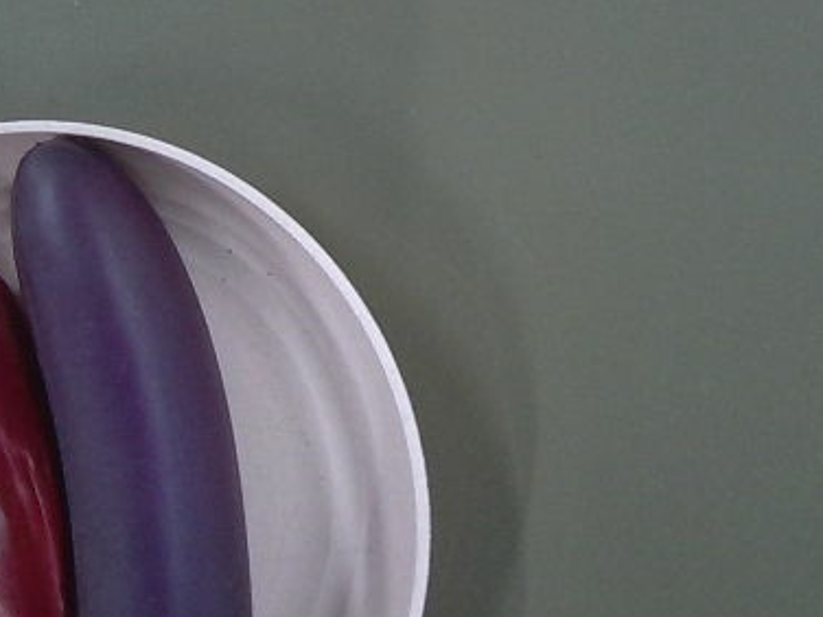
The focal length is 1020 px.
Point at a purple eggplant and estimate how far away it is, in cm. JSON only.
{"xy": [125, 353], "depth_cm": 23.3}
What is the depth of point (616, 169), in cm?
26.7
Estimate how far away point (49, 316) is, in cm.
23.6
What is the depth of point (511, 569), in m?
0.263
